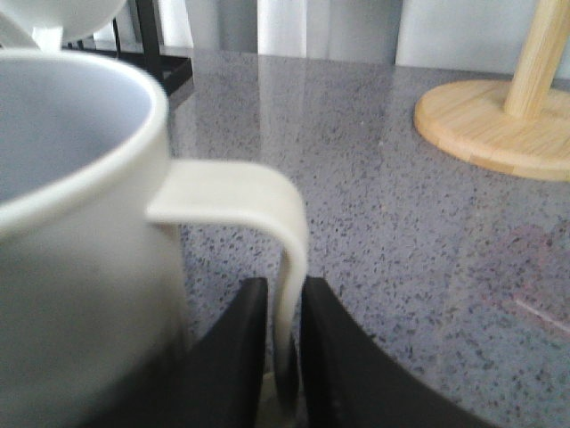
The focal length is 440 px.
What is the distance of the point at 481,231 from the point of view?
20.7cm

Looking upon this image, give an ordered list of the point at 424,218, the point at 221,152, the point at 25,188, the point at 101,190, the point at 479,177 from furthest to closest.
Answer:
the point at 221,152
the point at 479,177
the point at 424,218
the point at 25,188
the point at 101,190

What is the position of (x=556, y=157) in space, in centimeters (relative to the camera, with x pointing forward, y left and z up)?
(24.4, -15.1, 2.6)

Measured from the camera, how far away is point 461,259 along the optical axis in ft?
0.627

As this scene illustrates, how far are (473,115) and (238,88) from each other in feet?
0.583

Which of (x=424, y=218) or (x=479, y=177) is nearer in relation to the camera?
(x=424, y=218)

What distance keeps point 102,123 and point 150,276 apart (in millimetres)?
48

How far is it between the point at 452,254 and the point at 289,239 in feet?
0.453

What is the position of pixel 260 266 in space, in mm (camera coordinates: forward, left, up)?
(185, 9, -26)

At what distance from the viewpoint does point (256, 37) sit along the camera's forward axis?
0.452 metres

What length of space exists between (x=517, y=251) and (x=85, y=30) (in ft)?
0.858

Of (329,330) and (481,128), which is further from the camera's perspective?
(481,128)

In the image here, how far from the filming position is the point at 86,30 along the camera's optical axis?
263 mm

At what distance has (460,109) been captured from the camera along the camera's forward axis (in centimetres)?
29.6

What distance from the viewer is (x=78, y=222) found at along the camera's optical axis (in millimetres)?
61

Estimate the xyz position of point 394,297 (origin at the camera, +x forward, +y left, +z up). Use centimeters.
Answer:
(17.2, -4.4, -3.7)

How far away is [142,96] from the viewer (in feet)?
0.308

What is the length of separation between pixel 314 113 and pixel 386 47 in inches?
6.34

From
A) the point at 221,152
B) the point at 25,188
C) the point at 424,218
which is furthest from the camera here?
the point at 221,152

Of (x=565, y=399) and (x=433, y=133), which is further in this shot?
(x=433, y=133)

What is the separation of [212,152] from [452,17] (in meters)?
0.257

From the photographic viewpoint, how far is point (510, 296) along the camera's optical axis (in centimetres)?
17.4

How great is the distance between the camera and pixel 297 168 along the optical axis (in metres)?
0.253
